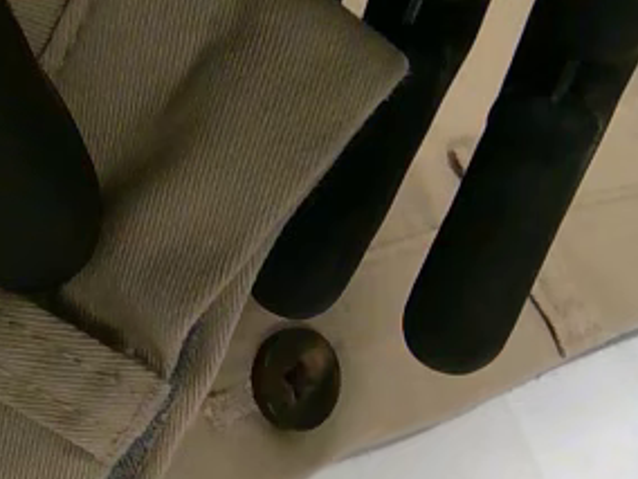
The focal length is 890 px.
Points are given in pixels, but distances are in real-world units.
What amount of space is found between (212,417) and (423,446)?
0.055 metres

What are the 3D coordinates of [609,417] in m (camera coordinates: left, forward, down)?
(-0.076, 0.243, 0.047)

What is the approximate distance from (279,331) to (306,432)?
0.021 meters

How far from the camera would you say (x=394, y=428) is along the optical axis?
188 millimetres

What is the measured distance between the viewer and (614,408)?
246mm

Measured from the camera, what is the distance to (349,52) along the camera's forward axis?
99mm

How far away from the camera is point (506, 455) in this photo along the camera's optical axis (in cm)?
21.0

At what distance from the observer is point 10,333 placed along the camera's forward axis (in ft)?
0.360

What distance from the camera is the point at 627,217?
0.288 meters

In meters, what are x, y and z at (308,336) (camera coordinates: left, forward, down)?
(0.002, 0.179, 0.020)

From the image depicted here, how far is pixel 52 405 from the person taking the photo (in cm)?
11.0

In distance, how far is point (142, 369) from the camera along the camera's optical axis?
0.110m

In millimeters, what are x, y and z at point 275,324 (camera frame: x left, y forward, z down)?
(9, 178, 17)

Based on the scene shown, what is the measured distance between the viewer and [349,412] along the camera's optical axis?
0.181m
